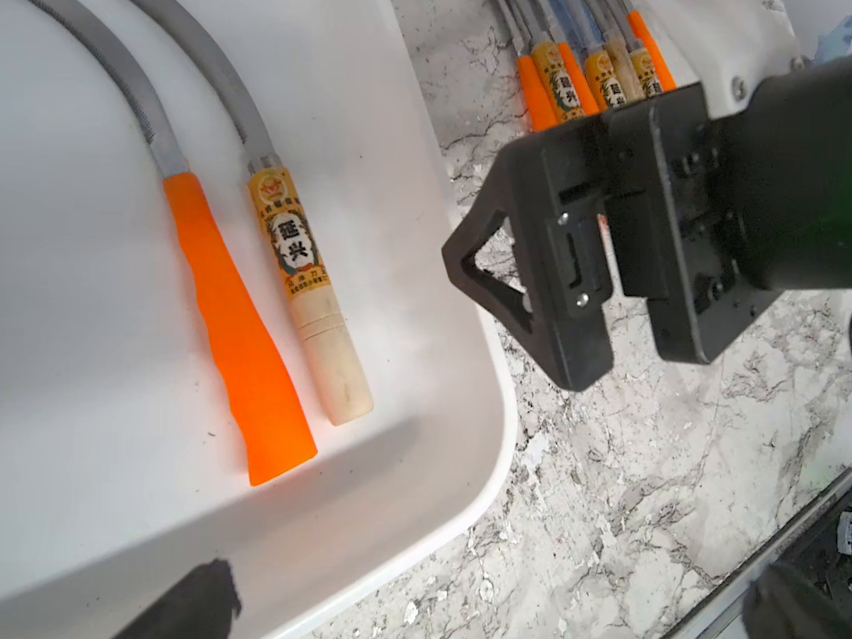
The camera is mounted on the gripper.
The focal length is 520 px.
<question>Hey, if I nudge the gripper 7 cm forward, are the fingertips going to end up short of the orange-handled sickle seen at (x=236, y=330)?
Options: Yes | No</question>
<answer>Yes</answer>
<question>Which lateral direction should the end effector move to line up with the wooden-handled sickle seen at (x=308, y=290)?
Options: left | right</question>
<answer>left</answer>
<question>Which side of the jaws is the orange-handled sickle seen at (x=236, y=330) on in the picture, left or right?
Options: left | right</question>
<answer>left</answer>
